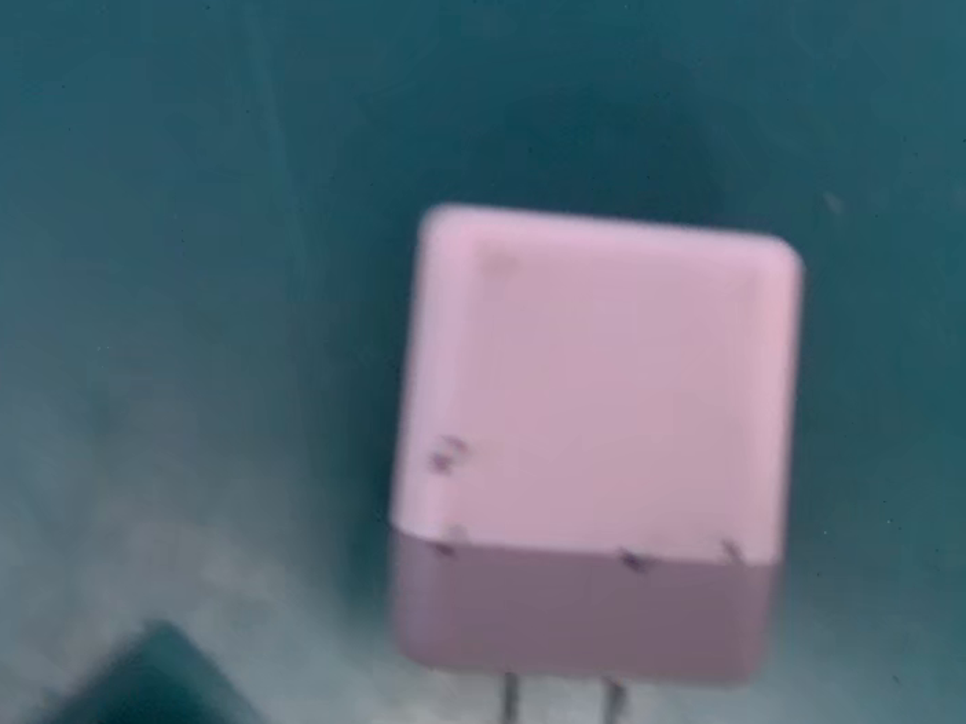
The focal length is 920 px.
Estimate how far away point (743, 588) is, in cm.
9.7
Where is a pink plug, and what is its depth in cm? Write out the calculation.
Position in the image: (593, 439)
Edges: (573, 678), (617, 220)
Span in pixels = √((617 − 573)² + (678 − 220)²) = 460 px
Real span ≈ 4.5 cm
Depth = focal length × real span / span in pixels = 920 × 4.5 / 460 = 9.0 cm
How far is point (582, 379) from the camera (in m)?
0.10
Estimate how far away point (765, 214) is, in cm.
11.9
